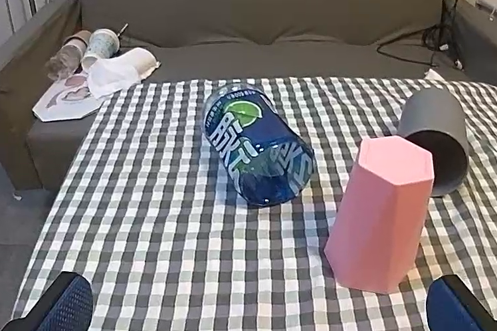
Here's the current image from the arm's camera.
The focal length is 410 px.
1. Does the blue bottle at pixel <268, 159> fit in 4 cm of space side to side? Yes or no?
No
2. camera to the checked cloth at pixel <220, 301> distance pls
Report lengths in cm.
26.6 cm or so.
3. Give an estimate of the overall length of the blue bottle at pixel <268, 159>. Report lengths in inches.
Probably 4.7 in.
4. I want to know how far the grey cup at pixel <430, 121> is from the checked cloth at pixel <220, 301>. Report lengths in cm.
About 22.5 cm apart.
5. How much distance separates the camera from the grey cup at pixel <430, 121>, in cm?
The camera is 32.8 cm from the grey cup at pixel <430, 121>.
